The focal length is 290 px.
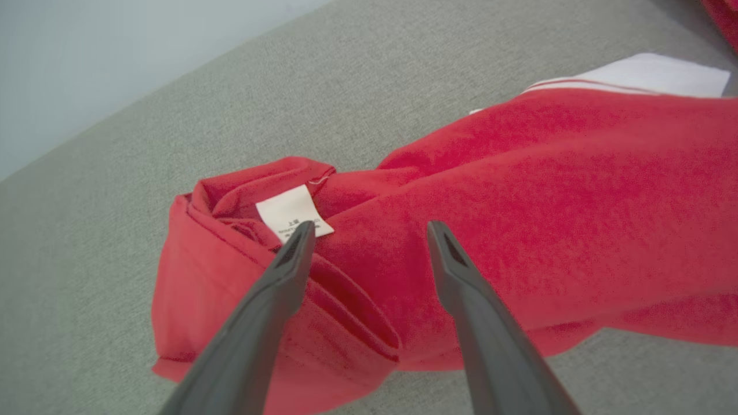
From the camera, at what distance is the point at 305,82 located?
0.217 m

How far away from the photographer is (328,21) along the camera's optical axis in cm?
25.1

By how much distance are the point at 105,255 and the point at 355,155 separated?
0.182 meters

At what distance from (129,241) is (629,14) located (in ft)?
1.310

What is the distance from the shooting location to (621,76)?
6.19 inches

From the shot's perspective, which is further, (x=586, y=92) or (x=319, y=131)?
(x=319, y=131)

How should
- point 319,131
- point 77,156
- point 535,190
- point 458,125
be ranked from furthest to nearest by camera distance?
1. point 77,156
2. point 319,131
3. point 458,125
4. point 535,190

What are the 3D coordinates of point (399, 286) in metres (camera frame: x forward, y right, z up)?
(0.123, 0.013, -0.034)

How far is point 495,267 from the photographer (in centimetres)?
12.0

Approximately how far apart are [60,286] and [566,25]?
408 millimetres

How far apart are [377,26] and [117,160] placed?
0.787 ft

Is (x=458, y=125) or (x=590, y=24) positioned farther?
(x=590, y=24)

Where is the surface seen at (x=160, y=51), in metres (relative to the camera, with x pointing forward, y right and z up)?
(0.352, -0.272, 0.203)

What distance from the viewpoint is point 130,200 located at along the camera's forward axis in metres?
0.200

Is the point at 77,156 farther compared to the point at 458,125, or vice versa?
the point at 77,156

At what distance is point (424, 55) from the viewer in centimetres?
21.0

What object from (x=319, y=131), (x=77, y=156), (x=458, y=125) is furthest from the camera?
(x=77, y=156)

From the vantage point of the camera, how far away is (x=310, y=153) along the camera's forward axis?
18.9 centimetres

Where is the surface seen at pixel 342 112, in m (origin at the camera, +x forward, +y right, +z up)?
(0.199, -0.019, 0.067)

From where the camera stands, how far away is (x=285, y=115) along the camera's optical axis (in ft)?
0.676

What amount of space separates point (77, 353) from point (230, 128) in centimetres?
17.2

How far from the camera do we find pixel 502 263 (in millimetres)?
120

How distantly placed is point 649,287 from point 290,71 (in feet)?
0.838
